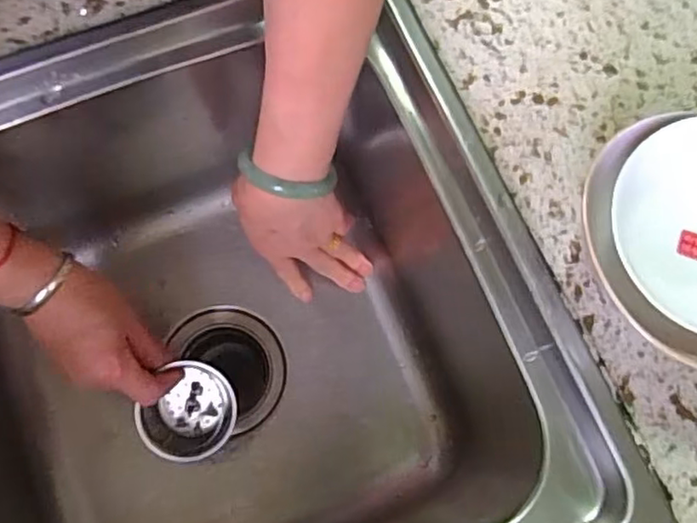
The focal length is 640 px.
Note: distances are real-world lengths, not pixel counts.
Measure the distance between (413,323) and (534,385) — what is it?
7.37 inches

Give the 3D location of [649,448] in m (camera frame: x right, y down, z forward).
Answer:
(0.162, 0.101, 0.352)

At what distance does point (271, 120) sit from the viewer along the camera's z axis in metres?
0.379

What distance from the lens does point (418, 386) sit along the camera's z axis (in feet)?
1.765

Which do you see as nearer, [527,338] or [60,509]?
[527,338]

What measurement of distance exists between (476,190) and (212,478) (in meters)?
0.348

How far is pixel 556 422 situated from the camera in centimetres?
36.5

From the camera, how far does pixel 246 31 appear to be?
0.426 meters

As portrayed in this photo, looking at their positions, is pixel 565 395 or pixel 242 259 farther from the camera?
pixel 242 259

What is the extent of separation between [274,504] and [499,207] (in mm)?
331

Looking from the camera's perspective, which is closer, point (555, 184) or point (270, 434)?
point (555, 184)

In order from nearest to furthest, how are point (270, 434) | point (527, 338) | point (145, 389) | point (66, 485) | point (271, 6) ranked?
point (271, 6) → point (527, 338) → point (145, 389) → point (66, 485) → point (270, 434)

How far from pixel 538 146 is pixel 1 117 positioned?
0.334 metres

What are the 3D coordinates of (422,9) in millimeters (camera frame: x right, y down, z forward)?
(48, -164, 416)

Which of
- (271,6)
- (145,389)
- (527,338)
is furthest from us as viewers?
(145,389)

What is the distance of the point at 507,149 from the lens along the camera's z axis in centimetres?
39.5

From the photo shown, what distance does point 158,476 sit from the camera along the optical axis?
549mm

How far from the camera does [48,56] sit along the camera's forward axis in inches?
15.69

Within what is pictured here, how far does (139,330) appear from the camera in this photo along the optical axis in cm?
46.6

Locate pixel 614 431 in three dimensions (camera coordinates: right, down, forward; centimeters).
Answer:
(14.1, 9.0, 34.5)

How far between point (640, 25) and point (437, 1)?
133 mm

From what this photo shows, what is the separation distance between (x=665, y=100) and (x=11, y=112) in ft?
1.351

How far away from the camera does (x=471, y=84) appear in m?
0.405
